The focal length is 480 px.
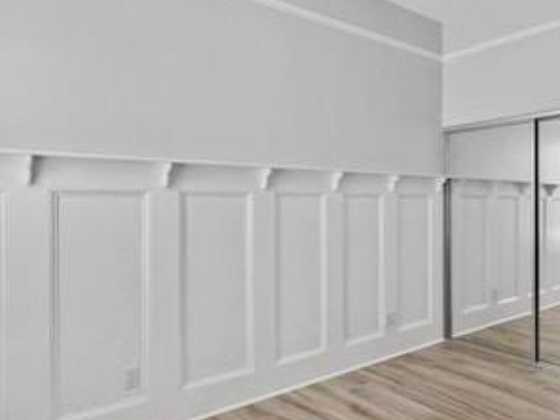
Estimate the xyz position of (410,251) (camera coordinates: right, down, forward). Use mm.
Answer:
(1158, 362, 4001)

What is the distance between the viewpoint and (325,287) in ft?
11.5

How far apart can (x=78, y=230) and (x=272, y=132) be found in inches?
50.7

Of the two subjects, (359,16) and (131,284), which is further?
(359,16)

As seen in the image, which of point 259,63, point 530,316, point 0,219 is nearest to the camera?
point 0,219

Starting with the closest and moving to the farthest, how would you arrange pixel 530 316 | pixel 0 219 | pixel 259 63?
1. pixel 0 219
2. pixel 259 63
3. pixel 530 316

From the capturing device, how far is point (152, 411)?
9.61 ft

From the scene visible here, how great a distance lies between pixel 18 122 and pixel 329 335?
2254 millimetres

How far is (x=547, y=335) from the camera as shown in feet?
12.9

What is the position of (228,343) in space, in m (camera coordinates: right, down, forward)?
(-0.28, 0.84, 3.16)

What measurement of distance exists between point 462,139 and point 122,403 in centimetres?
328

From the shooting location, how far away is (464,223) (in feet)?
13.7

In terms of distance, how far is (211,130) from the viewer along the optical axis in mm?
3137

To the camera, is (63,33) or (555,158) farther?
(555,158)

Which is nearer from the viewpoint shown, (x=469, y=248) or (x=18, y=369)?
(x=18, y=369)

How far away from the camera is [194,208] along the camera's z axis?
3073 millimetres

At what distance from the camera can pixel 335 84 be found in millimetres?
3606

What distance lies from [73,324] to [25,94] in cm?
115

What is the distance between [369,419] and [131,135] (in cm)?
213

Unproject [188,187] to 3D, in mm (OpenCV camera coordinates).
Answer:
(-488, -134, 3042)

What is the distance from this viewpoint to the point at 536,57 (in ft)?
11.3

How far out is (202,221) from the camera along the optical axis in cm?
310

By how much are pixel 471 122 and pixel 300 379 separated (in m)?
2.54
